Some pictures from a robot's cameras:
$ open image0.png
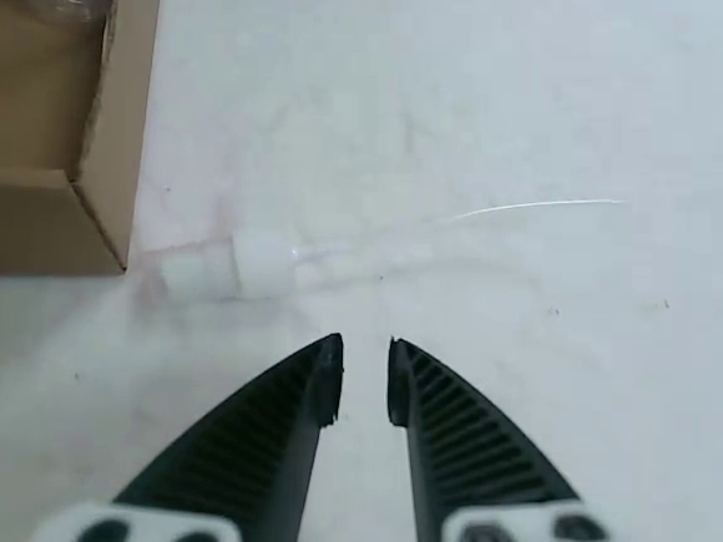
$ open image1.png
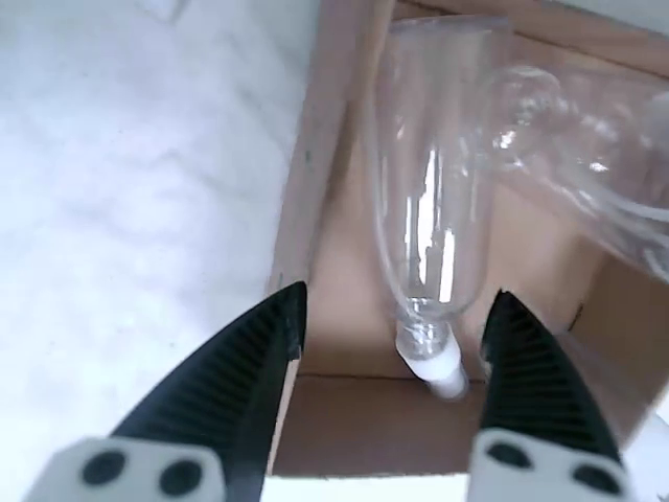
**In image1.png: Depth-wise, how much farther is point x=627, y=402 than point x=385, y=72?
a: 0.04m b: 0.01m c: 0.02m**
a

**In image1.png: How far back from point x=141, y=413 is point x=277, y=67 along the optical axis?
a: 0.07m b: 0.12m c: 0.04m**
a

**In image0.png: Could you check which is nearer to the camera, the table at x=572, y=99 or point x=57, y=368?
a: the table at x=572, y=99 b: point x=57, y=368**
b

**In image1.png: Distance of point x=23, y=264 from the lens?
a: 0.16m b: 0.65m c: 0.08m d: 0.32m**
a

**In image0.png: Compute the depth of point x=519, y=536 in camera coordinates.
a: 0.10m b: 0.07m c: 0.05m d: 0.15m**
b

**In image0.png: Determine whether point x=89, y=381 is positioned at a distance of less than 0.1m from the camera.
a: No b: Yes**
a

